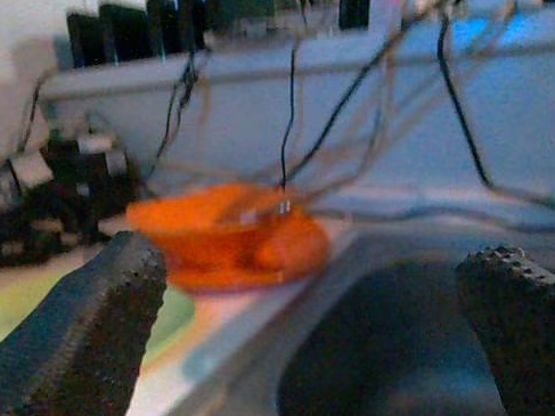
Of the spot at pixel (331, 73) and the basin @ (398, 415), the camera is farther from the spot at pixel (331, 73).
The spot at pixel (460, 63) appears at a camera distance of 50.2 centimetres.
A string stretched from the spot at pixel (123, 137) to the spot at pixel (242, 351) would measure 57.3 centimetres.
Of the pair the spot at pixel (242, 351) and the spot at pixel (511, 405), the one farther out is the spot at pixel (242, 351).
